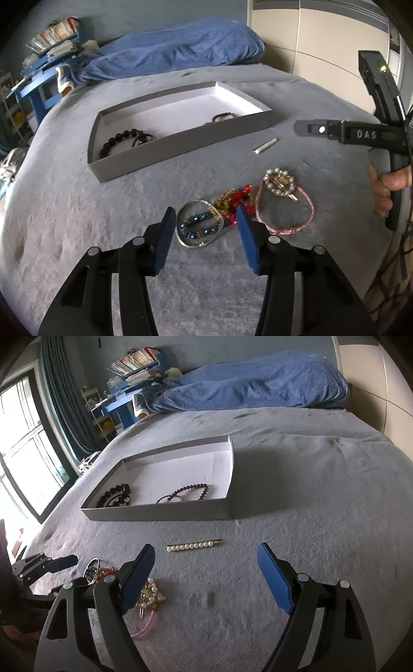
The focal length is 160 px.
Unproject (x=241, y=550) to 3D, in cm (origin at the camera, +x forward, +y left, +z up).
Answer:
(16.4, -4.0, -4.8)

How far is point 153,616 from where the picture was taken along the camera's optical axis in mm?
126

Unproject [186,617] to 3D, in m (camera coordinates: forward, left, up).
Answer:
(0.122, 0.017, -0.105)

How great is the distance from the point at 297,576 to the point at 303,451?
1.010ft

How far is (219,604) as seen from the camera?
12.7 centimetres

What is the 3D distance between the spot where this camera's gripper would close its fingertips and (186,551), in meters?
0.058

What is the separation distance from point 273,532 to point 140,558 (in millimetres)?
143

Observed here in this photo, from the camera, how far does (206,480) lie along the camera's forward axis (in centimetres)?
26.8

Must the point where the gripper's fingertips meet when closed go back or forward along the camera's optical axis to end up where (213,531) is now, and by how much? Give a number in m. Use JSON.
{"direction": "forward", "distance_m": 0.062}

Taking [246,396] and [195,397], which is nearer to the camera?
[246,396]

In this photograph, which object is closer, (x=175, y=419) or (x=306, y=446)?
(x=306, y=446)

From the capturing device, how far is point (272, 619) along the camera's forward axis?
0.102m

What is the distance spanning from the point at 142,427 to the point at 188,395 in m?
0.363

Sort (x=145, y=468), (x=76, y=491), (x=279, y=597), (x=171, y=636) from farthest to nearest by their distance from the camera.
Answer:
1. (x=76, y=491)
2. (x=145, y=468)
3. (x=171, y=636)
4. (x=279, y=597)

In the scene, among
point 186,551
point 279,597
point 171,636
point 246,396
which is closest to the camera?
point 279,597

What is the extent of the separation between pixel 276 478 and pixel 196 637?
239 millimetres

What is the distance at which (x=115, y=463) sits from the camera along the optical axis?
1.580ft

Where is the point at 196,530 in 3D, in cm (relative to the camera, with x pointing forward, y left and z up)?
(19.9, 1.0, -3.1)

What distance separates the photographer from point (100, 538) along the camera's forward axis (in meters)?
0.228

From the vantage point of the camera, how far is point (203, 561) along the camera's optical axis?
0.165m

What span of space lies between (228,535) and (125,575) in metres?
0.129

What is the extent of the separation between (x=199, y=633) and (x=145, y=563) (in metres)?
0.085

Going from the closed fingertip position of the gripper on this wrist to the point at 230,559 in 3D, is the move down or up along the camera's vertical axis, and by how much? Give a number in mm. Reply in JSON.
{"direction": "down", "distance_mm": 20}

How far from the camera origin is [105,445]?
5.779ft

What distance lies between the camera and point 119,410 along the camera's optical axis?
1.469m

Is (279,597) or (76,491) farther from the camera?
(76,491)

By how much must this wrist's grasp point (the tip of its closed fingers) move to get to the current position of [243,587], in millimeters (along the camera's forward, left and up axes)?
(4, -35, -41)
